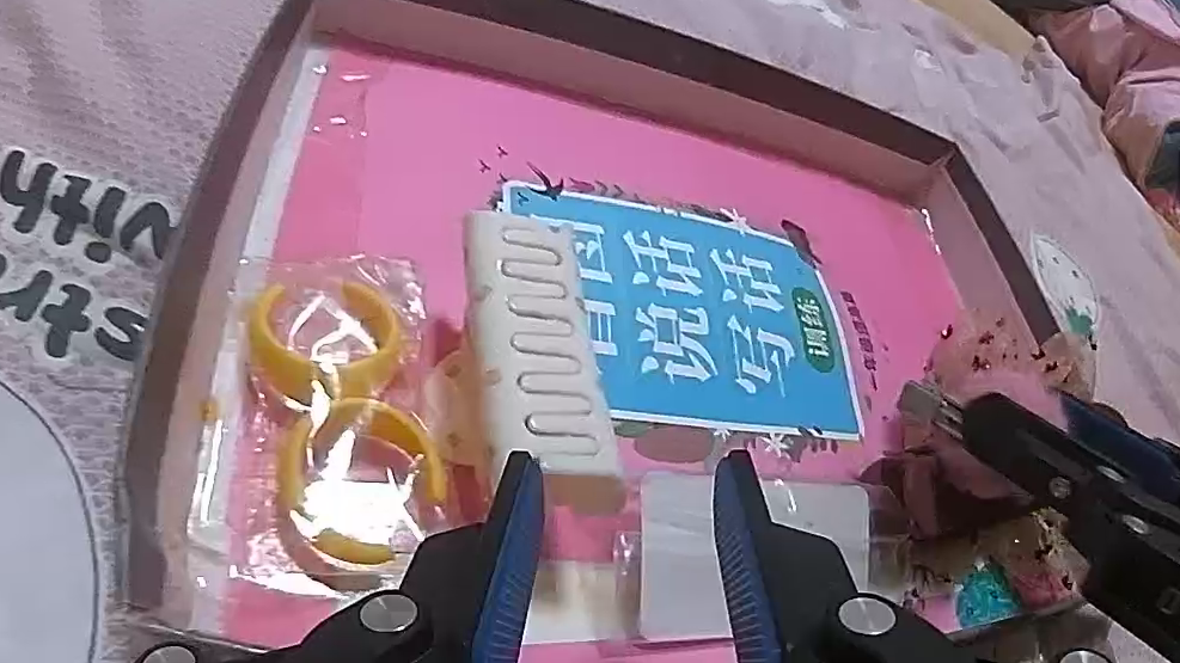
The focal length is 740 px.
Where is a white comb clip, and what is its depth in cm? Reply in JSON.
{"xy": [544, 404], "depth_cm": 14.7}
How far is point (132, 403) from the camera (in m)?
0.107
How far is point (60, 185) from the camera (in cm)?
15.5
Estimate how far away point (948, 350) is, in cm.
22.0
